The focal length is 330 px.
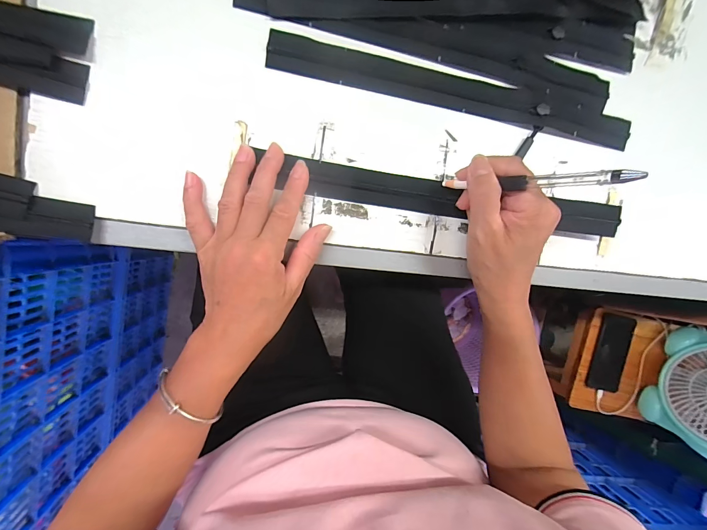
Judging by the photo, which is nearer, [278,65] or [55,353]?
[278,65]

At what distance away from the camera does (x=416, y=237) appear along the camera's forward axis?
314 mm

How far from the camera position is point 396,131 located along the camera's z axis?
30.3 cm

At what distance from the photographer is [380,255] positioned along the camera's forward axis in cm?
32.0

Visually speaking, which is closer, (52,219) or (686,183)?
(52,219)

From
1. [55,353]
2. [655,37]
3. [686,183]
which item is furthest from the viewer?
[55,353]

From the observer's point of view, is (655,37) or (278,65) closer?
(278,65)

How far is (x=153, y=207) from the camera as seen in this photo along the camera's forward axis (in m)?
0.28

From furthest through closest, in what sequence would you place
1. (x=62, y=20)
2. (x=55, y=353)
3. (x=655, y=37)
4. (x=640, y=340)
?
(x=640, y=340)
(x=55, y=353)
(x=655, y=37)
(x=62, y=20)

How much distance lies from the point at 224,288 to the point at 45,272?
1.396 feet

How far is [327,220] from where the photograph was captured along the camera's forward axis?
29.9 centimetres

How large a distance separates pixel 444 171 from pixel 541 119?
0.345 feet

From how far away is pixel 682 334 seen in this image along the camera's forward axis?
28.28 inches

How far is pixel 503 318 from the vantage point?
0.29 metres

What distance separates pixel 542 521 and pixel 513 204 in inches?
8.76

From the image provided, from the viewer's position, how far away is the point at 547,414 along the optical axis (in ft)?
1.05

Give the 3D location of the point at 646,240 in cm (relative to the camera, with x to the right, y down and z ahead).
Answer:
(41.1, -3.4, 46.8)

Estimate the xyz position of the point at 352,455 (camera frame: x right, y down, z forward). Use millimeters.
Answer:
(-1, 164, 287)

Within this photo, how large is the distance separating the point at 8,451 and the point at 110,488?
1.155 ft

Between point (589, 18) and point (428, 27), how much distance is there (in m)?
0.15

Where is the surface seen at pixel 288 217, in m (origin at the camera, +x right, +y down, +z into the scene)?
(-0.053, -0.039, 0.270)

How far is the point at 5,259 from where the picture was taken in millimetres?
404

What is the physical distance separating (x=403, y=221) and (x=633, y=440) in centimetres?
99.9
